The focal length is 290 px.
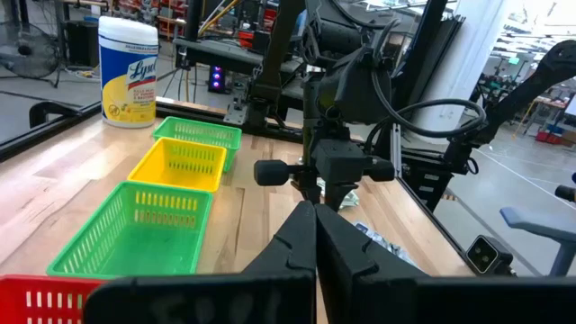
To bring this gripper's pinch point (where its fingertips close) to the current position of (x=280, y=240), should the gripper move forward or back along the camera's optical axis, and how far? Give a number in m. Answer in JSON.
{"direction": "back", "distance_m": 0.035}

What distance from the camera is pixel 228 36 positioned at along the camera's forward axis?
135.4cm

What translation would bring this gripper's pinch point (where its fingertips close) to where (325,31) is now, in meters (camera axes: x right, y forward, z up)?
(0.034, 0.257, 0.188)

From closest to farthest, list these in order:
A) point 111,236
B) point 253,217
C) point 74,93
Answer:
point 111,236, point 253,217, point 74,93

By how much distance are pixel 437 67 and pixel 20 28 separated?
16.505ft

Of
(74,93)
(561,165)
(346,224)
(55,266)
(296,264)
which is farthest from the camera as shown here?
(561,165)

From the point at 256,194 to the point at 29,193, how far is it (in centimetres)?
34.9

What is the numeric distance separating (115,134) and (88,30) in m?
3.90

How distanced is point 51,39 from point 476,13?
5.02 meters

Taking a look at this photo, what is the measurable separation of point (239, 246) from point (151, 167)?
203 mm

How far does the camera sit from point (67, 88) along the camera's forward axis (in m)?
3.38

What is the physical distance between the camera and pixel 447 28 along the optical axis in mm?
3515

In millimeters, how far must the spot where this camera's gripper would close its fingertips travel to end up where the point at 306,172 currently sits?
288

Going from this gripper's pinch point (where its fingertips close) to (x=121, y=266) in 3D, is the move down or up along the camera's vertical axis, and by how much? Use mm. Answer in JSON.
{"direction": "down", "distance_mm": 103}

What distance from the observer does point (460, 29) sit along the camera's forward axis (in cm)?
350.6

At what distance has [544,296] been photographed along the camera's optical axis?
0.04 metres

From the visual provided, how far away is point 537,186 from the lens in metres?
3.53

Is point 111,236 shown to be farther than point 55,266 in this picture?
Yes

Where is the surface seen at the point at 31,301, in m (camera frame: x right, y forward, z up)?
(-0.218, 0.243, -0.114)

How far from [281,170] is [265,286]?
0.35 meters

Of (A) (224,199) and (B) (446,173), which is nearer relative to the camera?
(A) (224,199)

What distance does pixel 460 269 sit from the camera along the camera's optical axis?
483 millimetres

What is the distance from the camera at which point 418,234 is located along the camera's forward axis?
55.3 centimetres

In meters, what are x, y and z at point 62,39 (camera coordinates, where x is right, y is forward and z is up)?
(-2.791, 3.519, 1.541)

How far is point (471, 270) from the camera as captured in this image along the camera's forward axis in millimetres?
485

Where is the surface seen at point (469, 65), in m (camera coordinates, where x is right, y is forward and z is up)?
(2.189, 3.534, 1.225)

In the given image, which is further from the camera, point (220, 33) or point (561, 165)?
point (561, 165)
